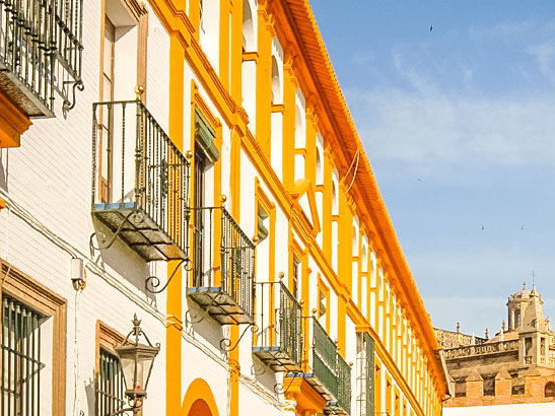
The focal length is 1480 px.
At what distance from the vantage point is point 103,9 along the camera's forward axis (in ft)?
42.0

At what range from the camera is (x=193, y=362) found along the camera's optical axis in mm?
15476

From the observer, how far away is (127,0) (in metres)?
13.1

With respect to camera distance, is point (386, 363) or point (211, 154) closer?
point (211, 154)

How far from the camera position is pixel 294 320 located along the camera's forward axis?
20905 millimetres

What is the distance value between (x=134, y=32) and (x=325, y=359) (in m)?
11.8

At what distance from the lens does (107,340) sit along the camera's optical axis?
486 inches

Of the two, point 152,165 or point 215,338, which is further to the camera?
point 215,338

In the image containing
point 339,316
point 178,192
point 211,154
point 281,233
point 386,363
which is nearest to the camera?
point 178,192

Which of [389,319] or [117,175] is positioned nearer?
[117,175]

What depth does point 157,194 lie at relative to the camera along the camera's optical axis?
1328cm

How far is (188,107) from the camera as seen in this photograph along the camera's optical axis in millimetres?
15293

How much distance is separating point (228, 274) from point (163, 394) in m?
2.90

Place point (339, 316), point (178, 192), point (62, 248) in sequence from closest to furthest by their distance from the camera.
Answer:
1. point (62, 248)
2. point (178, 192)
3. point (339, 316)

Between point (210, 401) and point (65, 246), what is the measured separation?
17.2ft

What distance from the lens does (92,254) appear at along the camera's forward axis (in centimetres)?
1217

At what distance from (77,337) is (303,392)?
35.8 ft

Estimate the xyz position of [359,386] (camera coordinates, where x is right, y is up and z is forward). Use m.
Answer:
(1.74, -3.77, 31.24)

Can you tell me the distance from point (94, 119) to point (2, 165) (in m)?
2.46

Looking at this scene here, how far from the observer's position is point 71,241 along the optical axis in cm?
1159

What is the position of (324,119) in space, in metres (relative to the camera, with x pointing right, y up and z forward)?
(0.83, 1.57, 26.34)

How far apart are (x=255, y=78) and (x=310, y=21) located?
2.73 meters

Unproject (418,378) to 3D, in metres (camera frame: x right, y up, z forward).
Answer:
(4.78, -5.80, 50.02)
